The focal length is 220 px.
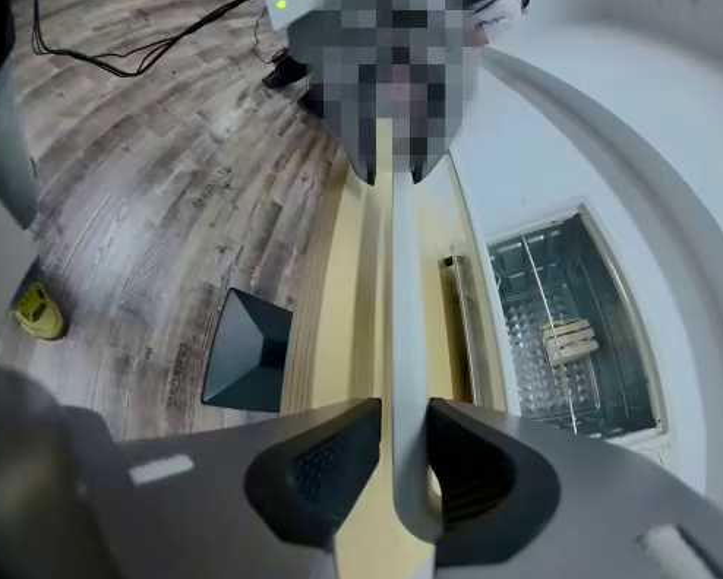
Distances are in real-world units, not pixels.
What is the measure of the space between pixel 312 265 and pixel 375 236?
75 mm

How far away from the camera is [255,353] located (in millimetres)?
706

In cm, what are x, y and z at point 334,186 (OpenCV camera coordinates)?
(-2.8, -9.8, 20.3)

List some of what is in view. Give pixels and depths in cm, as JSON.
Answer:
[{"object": "bar", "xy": [407, 294], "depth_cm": 12.3}]

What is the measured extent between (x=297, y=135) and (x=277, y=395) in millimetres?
1429

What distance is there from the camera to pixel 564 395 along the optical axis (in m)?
0.310

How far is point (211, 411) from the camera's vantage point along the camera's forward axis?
59.7 centimetres

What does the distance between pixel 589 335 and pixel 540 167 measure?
2.693ft

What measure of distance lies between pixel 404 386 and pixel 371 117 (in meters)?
0.173

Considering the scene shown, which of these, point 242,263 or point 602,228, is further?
point 242,263

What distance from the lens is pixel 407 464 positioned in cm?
8.4

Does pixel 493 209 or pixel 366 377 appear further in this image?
pixel 493 209

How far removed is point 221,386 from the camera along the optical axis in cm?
62.3

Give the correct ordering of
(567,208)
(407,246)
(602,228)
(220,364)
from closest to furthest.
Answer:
1. (407,246)
2. (602,228)
3. (567,208)
4. (220,364)

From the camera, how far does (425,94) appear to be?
12.0 cm

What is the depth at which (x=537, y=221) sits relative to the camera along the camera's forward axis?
27.3 cm

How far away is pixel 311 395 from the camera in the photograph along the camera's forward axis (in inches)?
4.88

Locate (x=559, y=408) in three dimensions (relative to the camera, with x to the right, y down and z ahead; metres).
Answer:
(0.392, 0.248, 0.305)
